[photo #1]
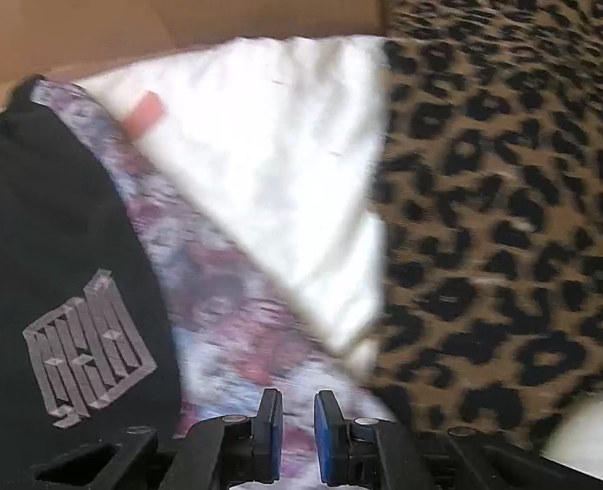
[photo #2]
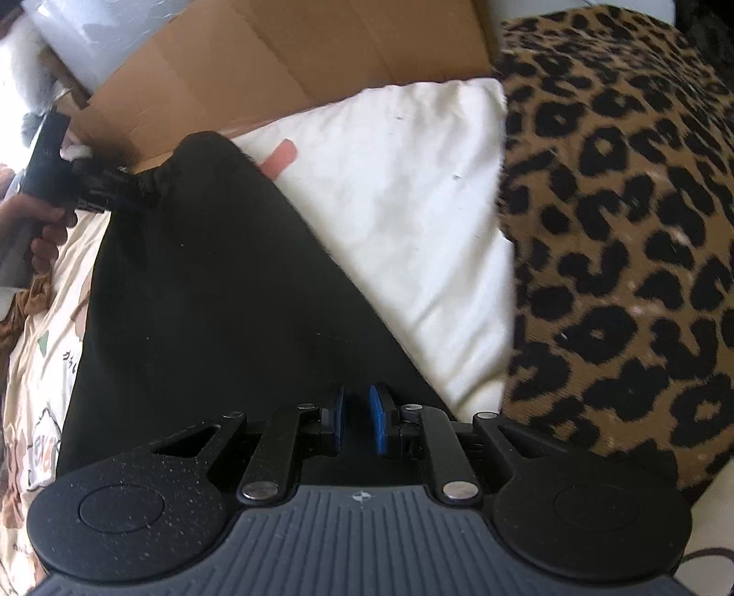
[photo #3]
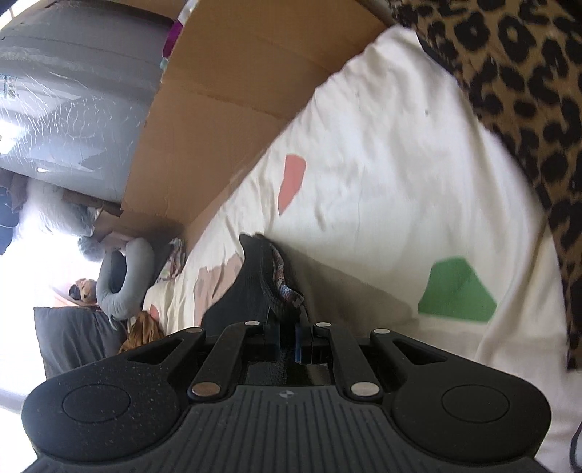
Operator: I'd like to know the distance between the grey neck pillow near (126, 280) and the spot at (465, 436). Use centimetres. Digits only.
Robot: 89.3
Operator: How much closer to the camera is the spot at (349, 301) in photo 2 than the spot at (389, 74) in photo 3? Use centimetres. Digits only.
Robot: 4.7
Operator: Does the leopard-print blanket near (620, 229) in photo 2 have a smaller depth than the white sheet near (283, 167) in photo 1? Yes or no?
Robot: yes
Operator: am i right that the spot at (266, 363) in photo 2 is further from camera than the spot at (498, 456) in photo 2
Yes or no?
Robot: yes
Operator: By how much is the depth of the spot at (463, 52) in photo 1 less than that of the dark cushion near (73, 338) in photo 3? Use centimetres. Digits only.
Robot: 47.2
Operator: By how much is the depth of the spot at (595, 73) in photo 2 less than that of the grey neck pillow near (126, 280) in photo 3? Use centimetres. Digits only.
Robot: 62.4
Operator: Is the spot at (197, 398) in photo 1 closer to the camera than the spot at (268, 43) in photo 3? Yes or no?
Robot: yes
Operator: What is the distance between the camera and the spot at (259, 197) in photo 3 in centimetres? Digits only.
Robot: 41.0
